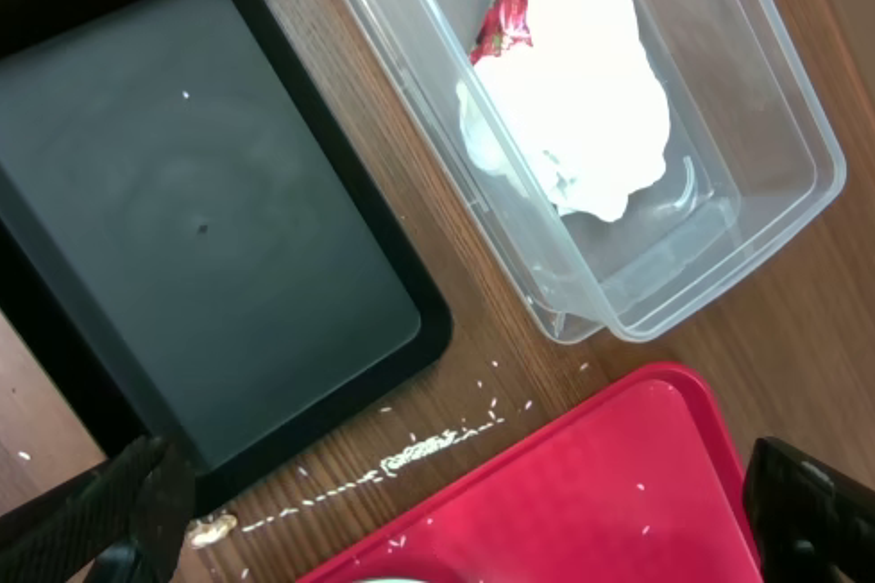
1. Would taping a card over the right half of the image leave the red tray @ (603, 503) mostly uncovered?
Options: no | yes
no
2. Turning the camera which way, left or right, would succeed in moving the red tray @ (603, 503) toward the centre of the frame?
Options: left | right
right
